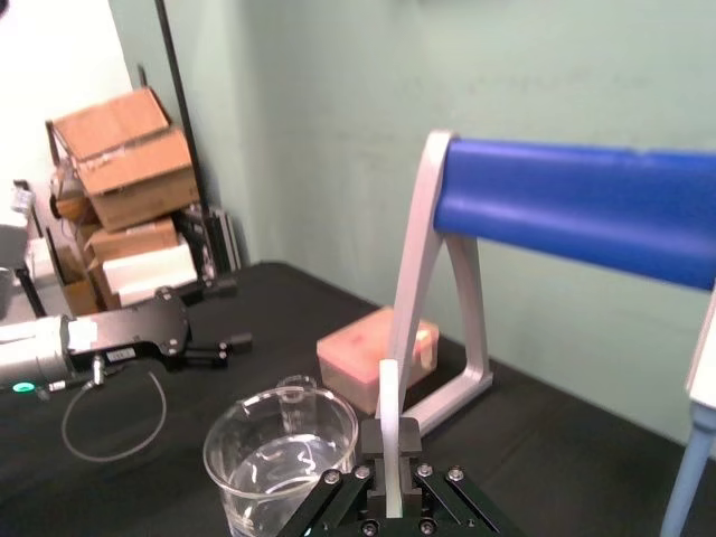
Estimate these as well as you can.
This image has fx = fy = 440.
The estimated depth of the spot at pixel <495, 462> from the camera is 39cm.
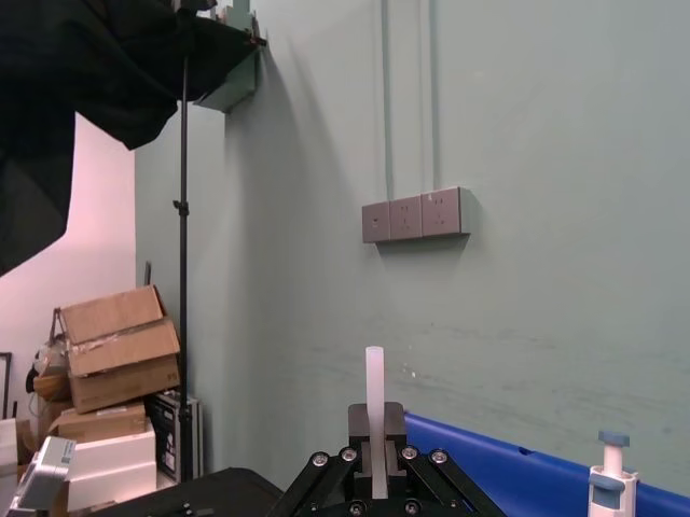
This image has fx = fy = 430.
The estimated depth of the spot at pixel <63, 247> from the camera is 226cm.
